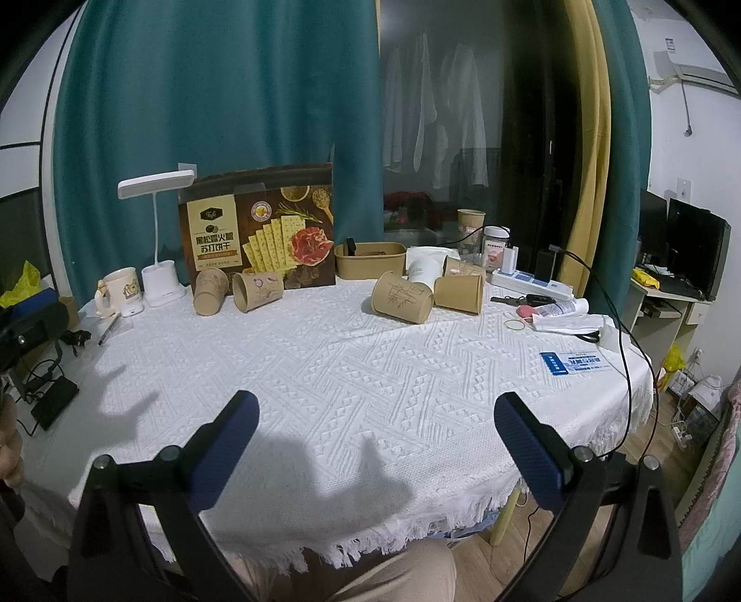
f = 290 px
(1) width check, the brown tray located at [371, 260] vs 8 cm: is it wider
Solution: Yep
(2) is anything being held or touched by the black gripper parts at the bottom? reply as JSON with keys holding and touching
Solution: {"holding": null, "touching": null}
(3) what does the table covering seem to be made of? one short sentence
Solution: It seems to be made of a white textured woven or knitted fabric.
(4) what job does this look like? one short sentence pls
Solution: It looks like a job of picking up or tidying cups on a table.
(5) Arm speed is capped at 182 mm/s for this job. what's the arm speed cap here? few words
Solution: 182 mm/s
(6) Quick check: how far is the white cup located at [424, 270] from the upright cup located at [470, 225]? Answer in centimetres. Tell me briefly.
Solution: Close to 26.8 cm.
